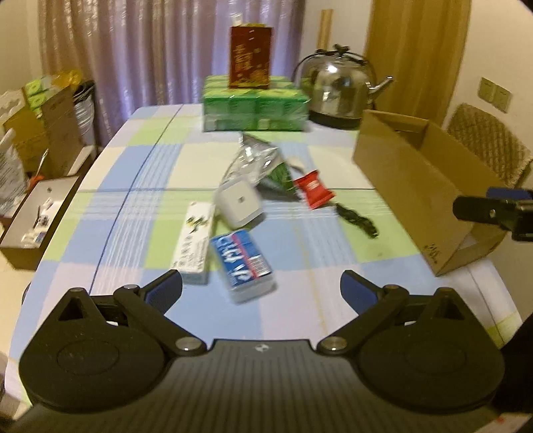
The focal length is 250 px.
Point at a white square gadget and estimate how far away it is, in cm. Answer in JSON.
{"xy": [238, 203], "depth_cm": 35.1}
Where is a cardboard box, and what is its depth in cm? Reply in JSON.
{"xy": [416, 180], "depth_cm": 34.0}
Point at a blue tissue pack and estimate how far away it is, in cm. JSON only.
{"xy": [242, 258], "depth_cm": 28.5}
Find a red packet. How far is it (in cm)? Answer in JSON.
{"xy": [313, 188], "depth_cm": 41.6}
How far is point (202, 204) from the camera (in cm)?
35.8
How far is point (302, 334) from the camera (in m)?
0.250
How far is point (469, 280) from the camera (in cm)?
30.1
